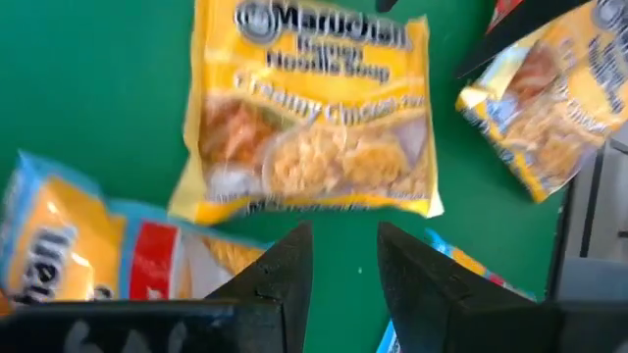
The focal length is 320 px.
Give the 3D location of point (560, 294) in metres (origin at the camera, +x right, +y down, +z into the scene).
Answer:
(0.220, 0.104, 0.284)

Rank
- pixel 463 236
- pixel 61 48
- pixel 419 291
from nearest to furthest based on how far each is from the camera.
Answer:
pixel 419 291
pixel 61 48
pixel 463 236

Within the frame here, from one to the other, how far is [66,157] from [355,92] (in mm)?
140

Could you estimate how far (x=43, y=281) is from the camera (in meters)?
0.111

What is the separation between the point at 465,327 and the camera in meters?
0.054

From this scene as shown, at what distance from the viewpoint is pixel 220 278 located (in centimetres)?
13.4

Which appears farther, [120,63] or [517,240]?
[517,240]

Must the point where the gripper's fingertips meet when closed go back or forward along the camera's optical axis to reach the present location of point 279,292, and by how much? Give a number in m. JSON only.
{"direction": "back", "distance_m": 0.049}

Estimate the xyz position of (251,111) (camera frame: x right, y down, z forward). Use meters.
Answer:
(-0.030, -0.032, 0.148)

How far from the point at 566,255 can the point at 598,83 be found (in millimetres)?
164

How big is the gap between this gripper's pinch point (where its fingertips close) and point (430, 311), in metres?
0.046

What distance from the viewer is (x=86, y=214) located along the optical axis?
0.399ft

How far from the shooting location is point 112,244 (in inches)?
4.74

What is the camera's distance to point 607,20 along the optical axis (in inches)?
7.56

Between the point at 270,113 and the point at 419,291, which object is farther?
the point at 270,113

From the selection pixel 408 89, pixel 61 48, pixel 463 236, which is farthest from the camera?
pixel 463 236

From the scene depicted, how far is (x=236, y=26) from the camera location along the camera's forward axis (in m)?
0.149

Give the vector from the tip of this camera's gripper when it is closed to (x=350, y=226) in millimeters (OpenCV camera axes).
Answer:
(11, 10, 88)

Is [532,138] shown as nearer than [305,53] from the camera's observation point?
No

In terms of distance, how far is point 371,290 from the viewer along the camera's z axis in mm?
200

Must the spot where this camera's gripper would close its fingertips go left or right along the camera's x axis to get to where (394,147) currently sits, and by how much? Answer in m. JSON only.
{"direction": "right", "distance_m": 0.033}

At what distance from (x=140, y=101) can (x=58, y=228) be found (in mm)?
70

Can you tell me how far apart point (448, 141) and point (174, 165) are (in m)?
0.188

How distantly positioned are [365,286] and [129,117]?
16.2 cm

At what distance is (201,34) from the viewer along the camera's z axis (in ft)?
0.487

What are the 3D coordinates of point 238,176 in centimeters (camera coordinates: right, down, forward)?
(-3.6, -0.2, 14.6)

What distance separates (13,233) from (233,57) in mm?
108
